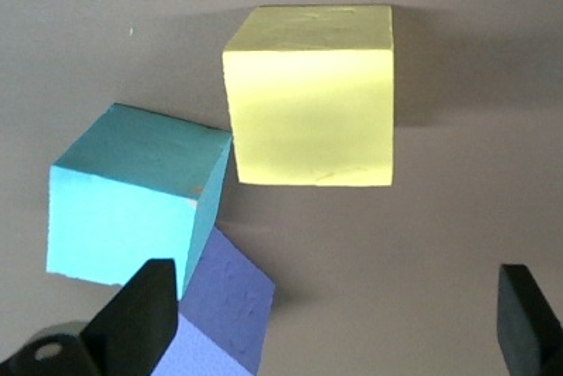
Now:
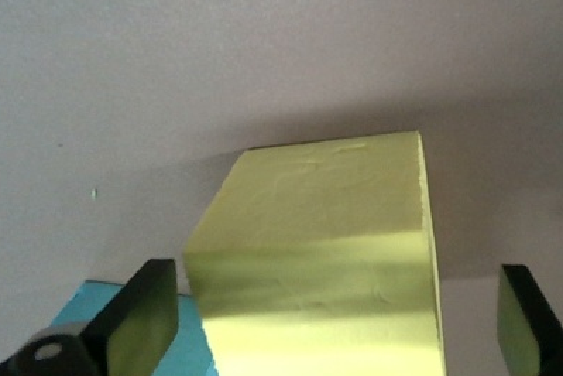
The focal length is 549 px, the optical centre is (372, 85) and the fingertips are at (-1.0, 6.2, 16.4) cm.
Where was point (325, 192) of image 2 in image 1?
[322, 30]
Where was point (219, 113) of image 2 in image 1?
out of view
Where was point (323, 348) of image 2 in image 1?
[312, 132]
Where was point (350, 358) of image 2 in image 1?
[330, 142]
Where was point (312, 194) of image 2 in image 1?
[313, 30]
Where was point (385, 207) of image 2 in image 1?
[366, 38]
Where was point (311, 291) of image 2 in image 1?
[311, 87]
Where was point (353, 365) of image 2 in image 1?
[331, 147]
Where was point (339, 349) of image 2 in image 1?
[323, 134]
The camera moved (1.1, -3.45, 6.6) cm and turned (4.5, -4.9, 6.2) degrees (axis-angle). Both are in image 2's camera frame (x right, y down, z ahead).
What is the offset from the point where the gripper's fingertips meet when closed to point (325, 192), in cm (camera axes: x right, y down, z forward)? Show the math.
Match in image 1: (322, 30)
Lens distortion: small
Corrected for the turn = (322, 30) rotated by (-4.5, 4.9, -6.2) degrees = (366, 77)
Disparity in y = 77 - 192 = -115 px
Pixels from centre = 77 - 85 = -8 px
Depth = (focal length * move down - pixels from centre * move ahead) / disparity = (549 * (-3.45) - (-8) * 6.6) / (-115) = (-1894.05 - (-52.8)) / (-115) = -1841.25 / (-115) = 16.0 cm
Right of the camera = (x - centre x) * depth / focal length = (325 - 372) * 16.0 / 549 = -1.4 cm
Down from the camera = (y - centre y) * depth / focal length = (192 - 85) * 16.0 / 549 = 3.1 cm
Offset = (right, down, depth) - fingertips = (-1.4, 3.1, 16.0) - (-1.0, 6.2, 16.4) = (-0.4, -3.1, -0.4) cm
Would closing now pinch that exact spot? no
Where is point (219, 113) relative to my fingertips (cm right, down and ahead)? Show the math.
Match in image 1: out of view, so can't triangulate
Estimated depth ≈ 19.0 cm
Right of the camera = (x - centre x) * depth / focal length = (219 - 372) * 19.0 / 549 = -5.3 cm
Down from the camera = (y - centre y) * depth / focal length = (113 - 85) * 19.0 / 549 = 1.0 cm
Offset = (right, down, depth) - fingertips = (-5.3, 1.0, 19.0) - (-1.0, 6.2, 16.4) = (-4.3, -5.2, 2.6) cm
Would closing now pinch that exact spot? no
